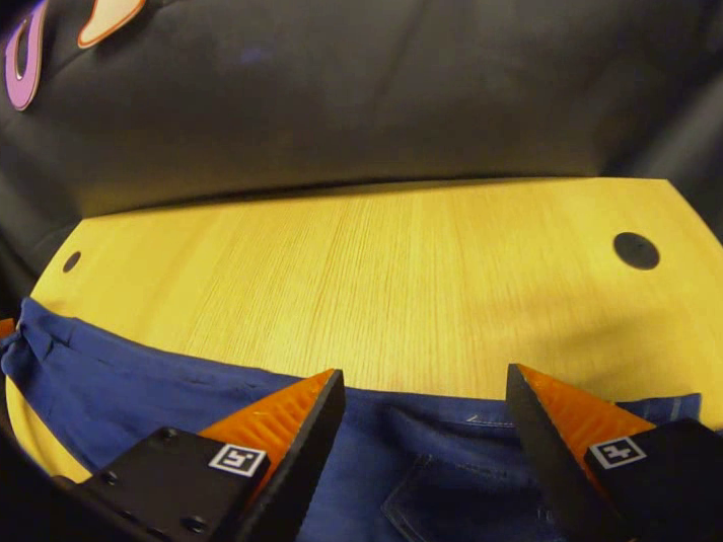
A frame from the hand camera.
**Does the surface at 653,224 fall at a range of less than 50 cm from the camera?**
Yep

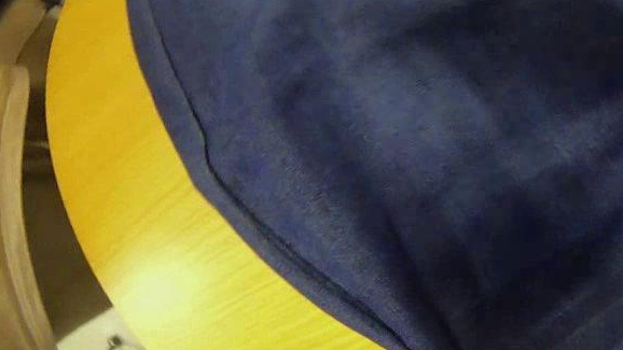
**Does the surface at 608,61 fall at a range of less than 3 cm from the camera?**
Nope

